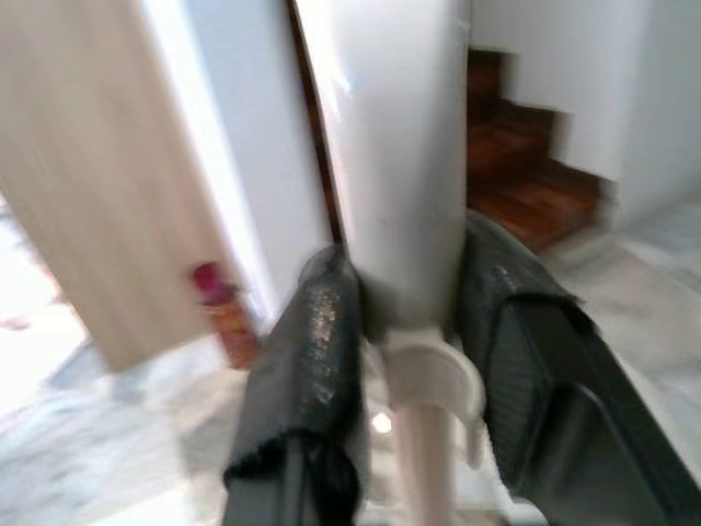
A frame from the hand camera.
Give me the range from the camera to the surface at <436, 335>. 3.0 inches
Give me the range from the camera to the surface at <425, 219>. 2.8 inches
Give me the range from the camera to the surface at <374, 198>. 2.8 inches
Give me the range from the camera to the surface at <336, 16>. 2.5 inches
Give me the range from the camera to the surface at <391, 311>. 3.1 inches
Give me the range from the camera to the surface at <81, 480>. 38.5 inches
